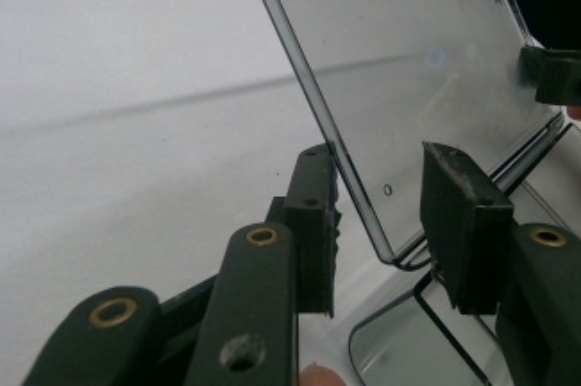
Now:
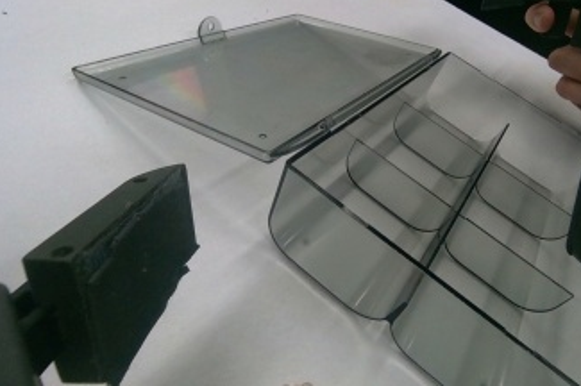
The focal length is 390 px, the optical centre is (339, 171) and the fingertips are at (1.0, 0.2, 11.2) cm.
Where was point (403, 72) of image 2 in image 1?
[527, 146]
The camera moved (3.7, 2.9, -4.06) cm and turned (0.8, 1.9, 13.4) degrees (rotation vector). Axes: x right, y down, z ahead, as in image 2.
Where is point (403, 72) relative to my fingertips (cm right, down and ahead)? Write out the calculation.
Same point in image 1: (527, 146)
Lens distortion: small
Corrected for the turn = (527, 146) rotated by (-0.8, -1.9, -13.4) degrees = (501, 111)
Parallax in x = 501 - 403 = 98 px
Pixels from centre = 501 - 339 = 162 px
Depth = (focal length · move right - pixels from centre · move ahead) / parallax = (390 · 3.7 - 162 · (-4.06)) / 98 = (1443 - (-657.72)) / 98 = 2100.72 / 98 = 21.4 cm
Right of the camera = (x - centre x) · depth / focal length = (403 - 339) · 21.4 / 390 = 3.5 cm
Down from the camera = (y - centre y) · depth / focal length = (72 - 171) · 21.4 / 390 = -5.4 cm
From the fingertips = (right, down, depth) - fingertips = (3.5, -5.4, 21.4) - (1.0, 0.2, 11.2) = (2.5, -5.6, 10.2) cm
Between the fingers? no
